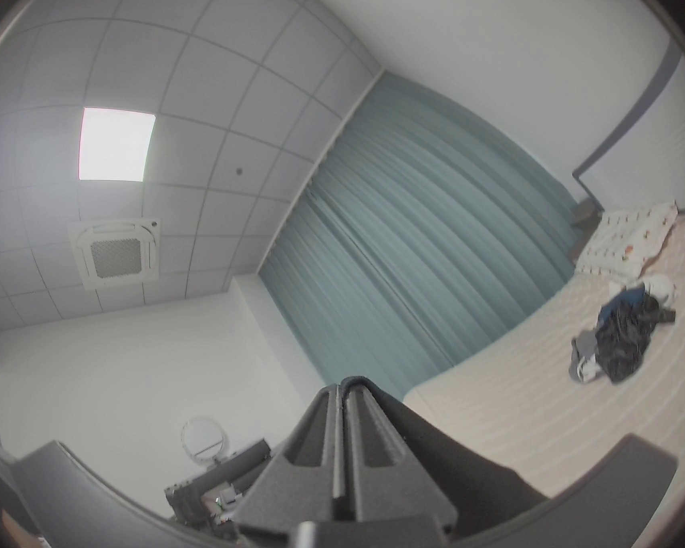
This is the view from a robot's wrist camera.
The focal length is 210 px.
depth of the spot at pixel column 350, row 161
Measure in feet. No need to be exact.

roughly 7 feet

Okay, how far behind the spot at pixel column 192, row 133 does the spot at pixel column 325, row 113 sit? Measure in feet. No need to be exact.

roughly 2 feet

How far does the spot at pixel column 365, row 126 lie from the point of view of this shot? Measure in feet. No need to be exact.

roughly 6 feet

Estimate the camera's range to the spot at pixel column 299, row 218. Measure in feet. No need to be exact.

roughly 9 feet

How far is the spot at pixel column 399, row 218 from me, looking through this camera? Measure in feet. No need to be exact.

roughly 6 feet

